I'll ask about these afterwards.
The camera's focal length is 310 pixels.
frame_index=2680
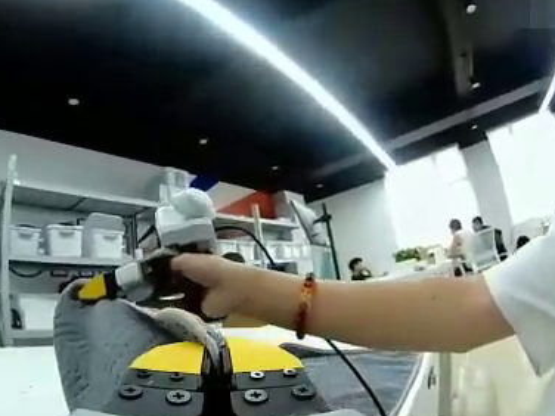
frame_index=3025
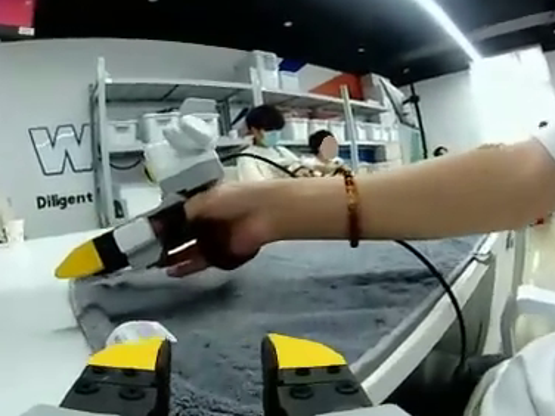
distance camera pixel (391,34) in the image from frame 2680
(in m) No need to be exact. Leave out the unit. 2.6
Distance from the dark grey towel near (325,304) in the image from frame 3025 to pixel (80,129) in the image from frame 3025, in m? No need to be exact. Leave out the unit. 2.9
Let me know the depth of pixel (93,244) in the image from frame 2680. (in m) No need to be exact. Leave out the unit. 2.1
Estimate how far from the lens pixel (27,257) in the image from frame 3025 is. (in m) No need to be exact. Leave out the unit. 0.5
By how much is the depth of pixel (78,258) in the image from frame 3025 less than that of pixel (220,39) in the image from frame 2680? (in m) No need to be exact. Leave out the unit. 2.0
